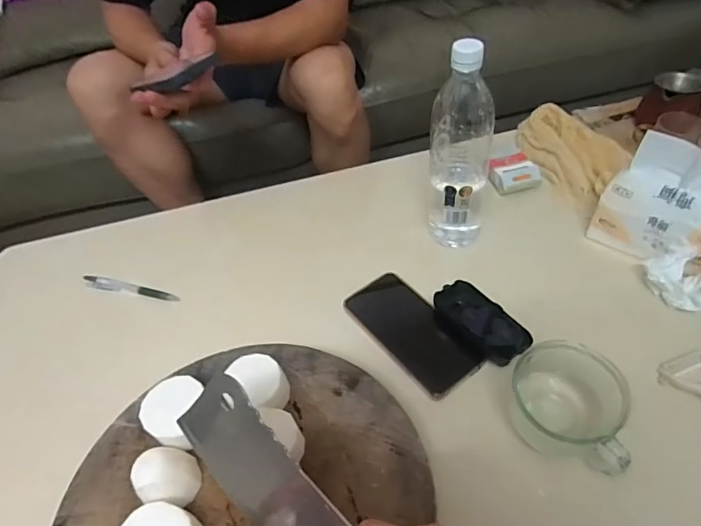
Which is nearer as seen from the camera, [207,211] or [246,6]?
[207,211]

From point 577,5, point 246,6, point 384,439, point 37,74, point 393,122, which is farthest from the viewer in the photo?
point 37,74

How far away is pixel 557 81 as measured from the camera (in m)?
1.282

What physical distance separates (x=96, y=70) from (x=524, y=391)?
0.909 m

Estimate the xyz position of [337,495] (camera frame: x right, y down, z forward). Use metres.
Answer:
(-0.010, 0.194, 0.383)

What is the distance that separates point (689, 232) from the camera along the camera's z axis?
19.83 inches

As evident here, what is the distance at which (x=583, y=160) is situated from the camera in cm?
67.0

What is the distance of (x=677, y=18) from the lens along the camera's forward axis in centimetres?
117.4

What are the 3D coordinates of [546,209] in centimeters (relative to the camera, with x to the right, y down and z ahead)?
(27.1, -7.4, 63.8)

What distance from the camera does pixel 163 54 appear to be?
70.1cm

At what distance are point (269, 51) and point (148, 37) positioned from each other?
1.012 ft

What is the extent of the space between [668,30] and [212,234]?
4.076ft

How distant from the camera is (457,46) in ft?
1.486

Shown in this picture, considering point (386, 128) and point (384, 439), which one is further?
point (386, 128)

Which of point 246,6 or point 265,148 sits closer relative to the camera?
point 246,6

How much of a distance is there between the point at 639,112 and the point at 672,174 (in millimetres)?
248

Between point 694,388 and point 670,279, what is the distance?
0.121 metres

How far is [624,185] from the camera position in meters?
0.550

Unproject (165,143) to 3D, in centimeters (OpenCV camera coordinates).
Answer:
(-37.3, -24.1, 98.7)

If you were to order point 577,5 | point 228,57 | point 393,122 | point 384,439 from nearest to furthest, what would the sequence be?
1. point 384,439
2. point 228,57
3. point 393,122
4. point 577,5

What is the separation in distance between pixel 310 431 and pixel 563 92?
1.240 m

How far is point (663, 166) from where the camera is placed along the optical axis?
1.739 ft

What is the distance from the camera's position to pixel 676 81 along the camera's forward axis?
26.96 inches
